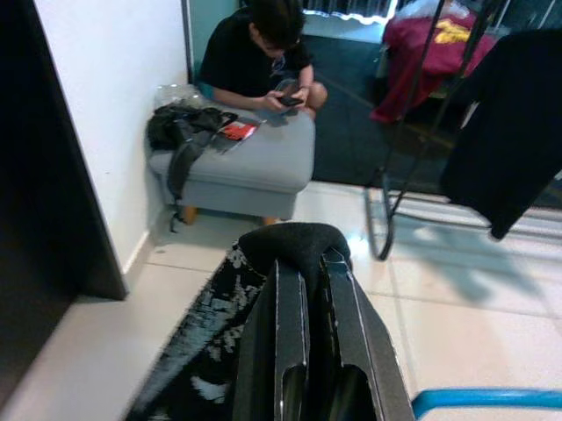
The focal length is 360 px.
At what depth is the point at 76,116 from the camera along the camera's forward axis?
789 mm

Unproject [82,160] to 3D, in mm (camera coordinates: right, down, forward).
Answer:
(-465, -112, 820)

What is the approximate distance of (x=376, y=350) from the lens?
0.070 meters

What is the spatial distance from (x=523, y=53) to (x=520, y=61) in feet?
0.084

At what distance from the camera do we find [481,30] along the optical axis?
906mm

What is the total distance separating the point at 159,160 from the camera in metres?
1.143

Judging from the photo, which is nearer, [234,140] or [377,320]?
[377,320]

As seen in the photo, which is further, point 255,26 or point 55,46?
point 255,26

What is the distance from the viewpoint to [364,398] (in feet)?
0.207

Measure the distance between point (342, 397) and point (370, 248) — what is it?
1.394 m

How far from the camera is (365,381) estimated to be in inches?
2.52

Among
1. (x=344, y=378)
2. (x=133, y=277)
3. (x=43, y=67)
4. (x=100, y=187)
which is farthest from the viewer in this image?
(x=133, y=277)

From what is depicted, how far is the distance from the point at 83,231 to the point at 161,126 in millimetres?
390

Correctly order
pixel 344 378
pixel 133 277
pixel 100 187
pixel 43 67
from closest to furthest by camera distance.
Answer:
pixel 344 378
pixel 43 67
pixel 100 187
pixel 133 277

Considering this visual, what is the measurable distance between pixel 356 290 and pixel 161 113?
1150 mm

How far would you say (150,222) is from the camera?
4.051ft

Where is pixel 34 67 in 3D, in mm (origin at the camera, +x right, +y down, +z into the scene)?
(-473, -267, 675)

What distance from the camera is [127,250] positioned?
1094 mm

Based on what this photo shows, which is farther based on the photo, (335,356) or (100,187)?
(100,187)

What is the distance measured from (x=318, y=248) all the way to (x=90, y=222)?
94.9 centimetres

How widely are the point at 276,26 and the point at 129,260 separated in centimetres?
91.9

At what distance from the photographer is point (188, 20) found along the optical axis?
1350 mm

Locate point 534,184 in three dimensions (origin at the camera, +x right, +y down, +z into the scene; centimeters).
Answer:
(73.2, -7.0, 103.7)
